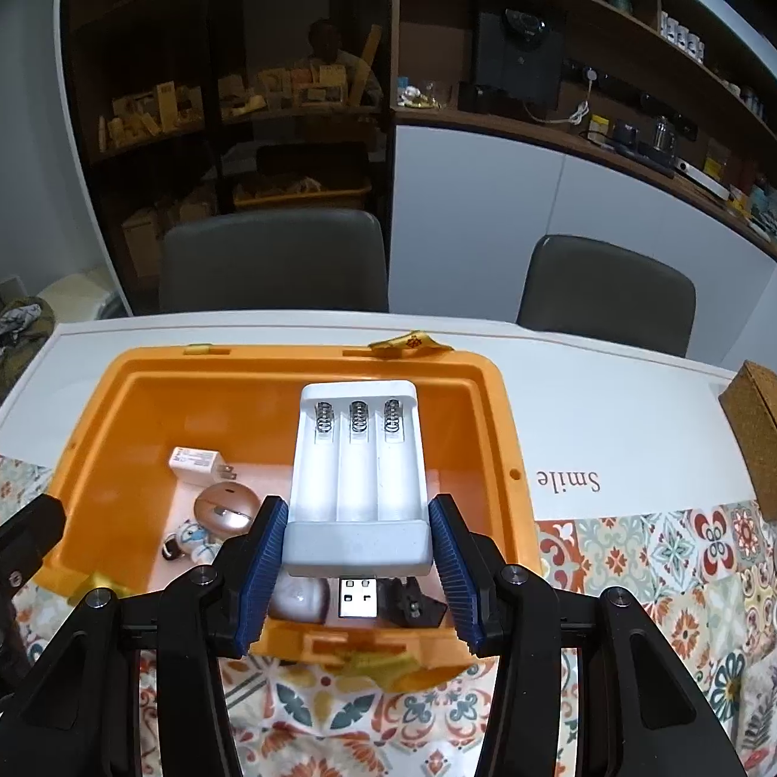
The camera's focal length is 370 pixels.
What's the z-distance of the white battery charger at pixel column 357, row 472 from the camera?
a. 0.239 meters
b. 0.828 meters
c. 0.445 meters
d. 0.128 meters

d

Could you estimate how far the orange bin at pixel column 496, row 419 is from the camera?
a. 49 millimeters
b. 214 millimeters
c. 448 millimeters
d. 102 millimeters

b

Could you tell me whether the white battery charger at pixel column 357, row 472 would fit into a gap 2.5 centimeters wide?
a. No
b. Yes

a

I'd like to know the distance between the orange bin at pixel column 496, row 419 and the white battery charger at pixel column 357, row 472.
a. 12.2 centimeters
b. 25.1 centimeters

a

